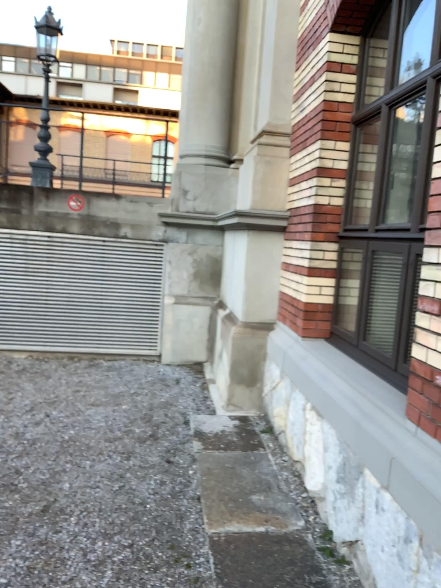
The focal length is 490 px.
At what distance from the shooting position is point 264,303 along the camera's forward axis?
15.6 ft

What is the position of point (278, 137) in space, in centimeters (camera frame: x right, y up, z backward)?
(55, 141, -463)

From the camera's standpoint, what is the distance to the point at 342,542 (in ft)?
8.64

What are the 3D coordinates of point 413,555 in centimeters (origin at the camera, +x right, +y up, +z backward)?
(76, -105, -193)

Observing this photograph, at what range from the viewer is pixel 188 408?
185 inches

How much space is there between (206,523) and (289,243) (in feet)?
8.40

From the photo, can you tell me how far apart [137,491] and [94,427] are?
1.13 meters

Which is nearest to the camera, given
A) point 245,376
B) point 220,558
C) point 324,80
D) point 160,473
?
point 220,558

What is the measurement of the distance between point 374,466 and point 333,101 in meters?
2.67

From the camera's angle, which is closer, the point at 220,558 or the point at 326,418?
the point at 220,558

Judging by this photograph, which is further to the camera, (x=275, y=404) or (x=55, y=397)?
(x=55, y=397)

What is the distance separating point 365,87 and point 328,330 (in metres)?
1.91

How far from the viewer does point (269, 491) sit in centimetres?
321

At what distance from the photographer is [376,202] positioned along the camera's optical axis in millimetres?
3904

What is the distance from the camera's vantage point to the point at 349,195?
3.88m

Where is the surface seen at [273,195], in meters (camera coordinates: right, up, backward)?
(0.51, 0.87, -4.64)

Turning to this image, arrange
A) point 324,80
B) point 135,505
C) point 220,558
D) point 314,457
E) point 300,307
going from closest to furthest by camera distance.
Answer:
point 220,558 → point 135,505 → point 314,457 → point 324,80 → point 300,307

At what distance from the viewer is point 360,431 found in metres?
2.50

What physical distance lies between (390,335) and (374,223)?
106 centimetres

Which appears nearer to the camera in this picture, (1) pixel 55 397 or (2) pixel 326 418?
(2) pixel 326 418

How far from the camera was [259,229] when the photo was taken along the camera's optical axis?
4.67 m

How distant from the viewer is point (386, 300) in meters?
3.67

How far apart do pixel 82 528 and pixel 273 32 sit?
4666 millimetres
